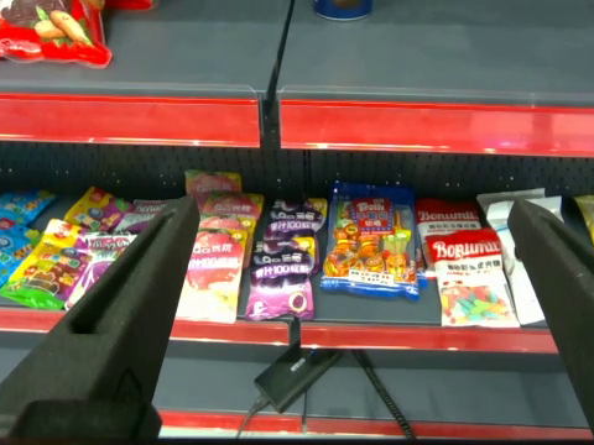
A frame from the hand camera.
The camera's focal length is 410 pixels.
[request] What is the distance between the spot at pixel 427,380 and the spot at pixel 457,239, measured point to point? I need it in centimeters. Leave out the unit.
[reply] 42.8
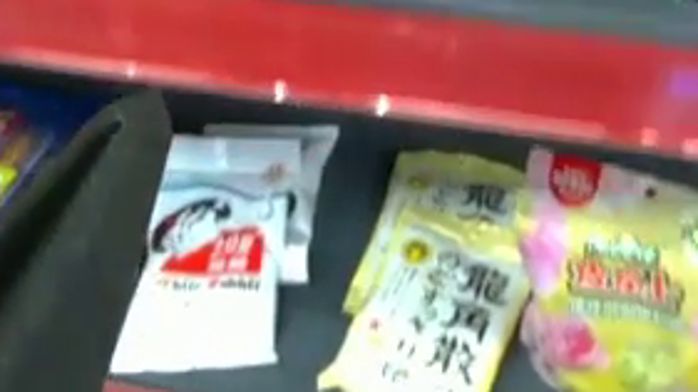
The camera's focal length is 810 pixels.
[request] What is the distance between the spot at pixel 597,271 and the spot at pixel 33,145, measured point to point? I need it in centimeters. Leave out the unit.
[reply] 57.0
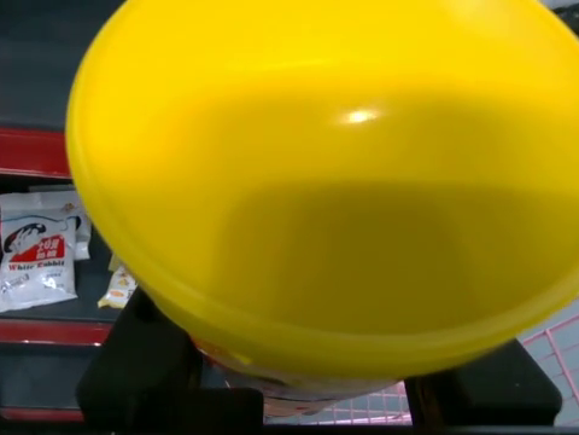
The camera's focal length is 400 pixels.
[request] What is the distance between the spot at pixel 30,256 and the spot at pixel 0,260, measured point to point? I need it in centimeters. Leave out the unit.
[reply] 5.8
